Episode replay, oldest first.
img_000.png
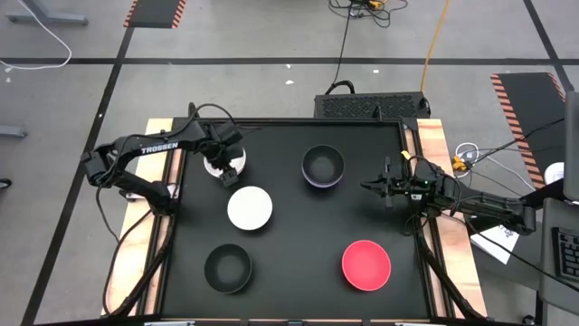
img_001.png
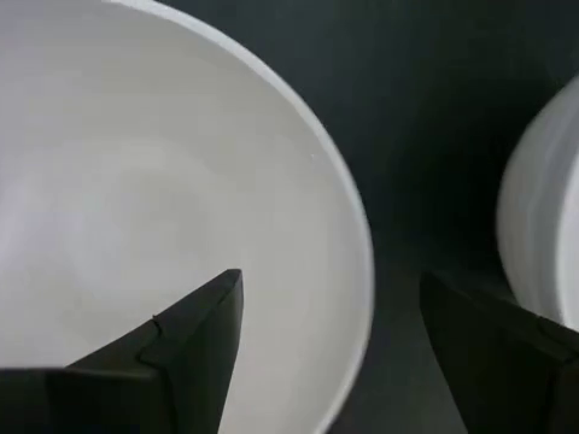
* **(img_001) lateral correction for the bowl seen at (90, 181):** Left
